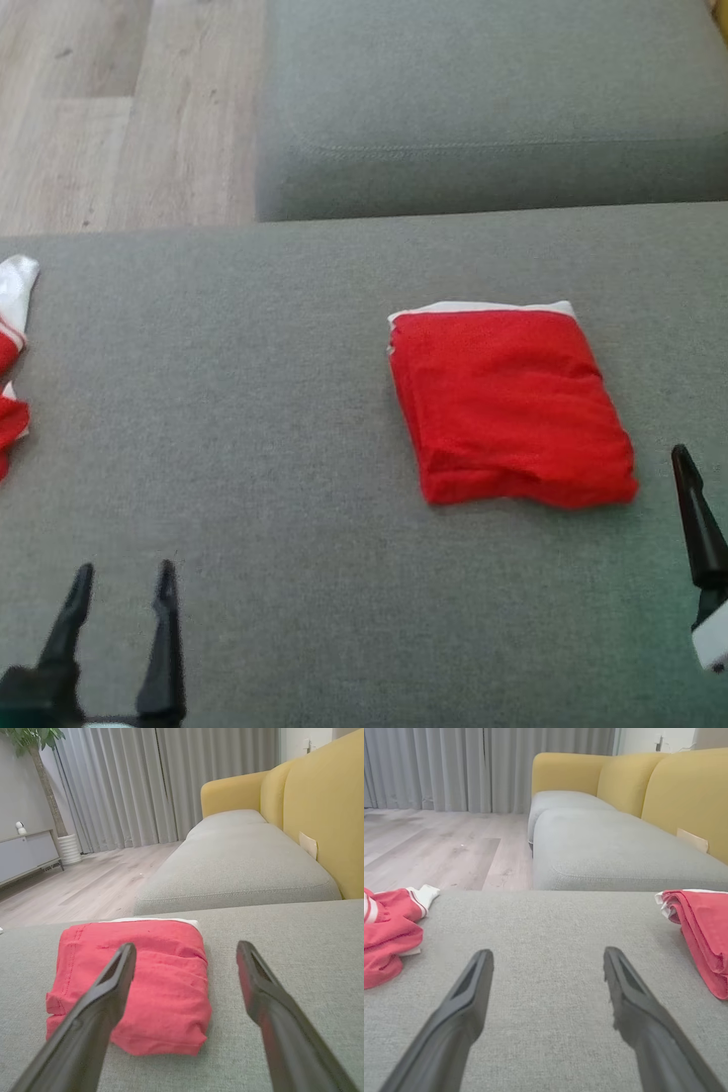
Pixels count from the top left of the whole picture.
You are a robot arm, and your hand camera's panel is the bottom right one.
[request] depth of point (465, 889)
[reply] Around 1.470 m.
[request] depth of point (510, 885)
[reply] Around 1.549 m.
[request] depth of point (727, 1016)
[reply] Around 0.250 m.
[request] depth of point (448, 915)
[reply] Around 0.405 m.
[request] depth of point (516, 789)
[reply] Around 3.721 m.
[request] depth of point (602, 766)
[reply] Around 2.744 m.
